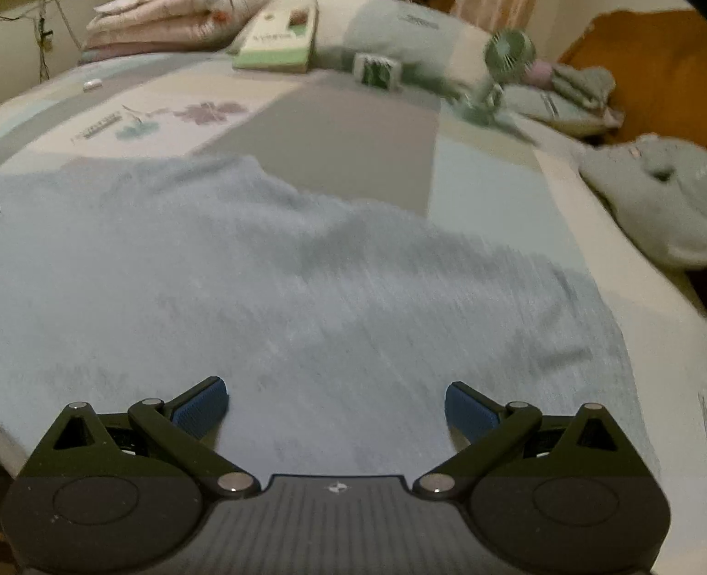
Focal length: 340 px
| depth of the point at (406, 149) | 14.7in |
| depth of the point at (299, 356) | 6.1in |
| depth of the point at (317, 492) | 2.1in |
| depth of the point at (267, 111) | 16.2in |
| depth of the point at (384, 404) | 5.7in |
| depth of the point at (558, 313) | 6.9in |
